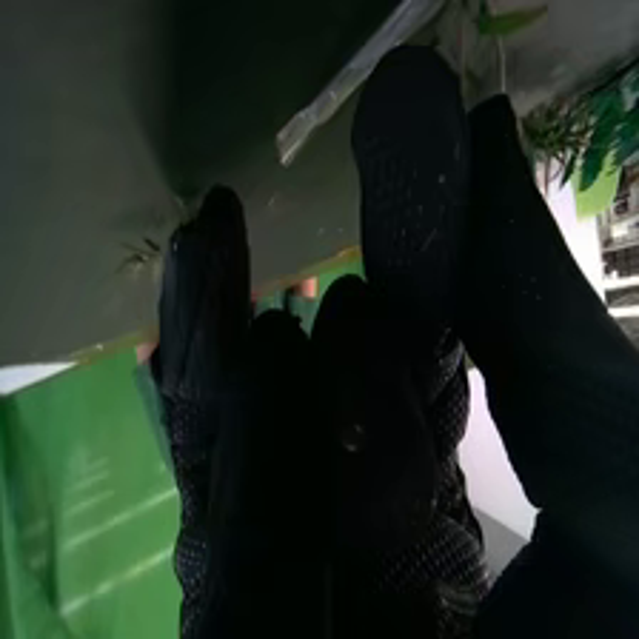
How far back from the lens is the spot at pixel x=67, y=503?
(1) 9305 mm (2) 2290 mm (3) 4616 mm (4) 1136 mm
4
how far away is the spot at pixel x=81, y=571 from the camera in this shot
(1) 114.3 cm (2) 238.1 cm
1
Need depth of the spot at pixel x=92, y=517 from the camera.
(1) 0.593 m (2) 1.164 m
2
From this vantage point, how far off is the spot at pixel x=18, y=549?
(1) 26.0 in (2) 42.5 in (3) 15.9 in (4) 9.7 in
2
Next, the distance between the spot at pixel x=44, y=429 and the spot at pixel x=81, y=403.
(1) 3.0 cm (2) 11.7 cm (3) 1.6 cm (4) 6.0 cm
2
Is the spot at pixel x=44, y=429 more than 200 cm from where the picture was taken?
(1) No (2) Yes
1
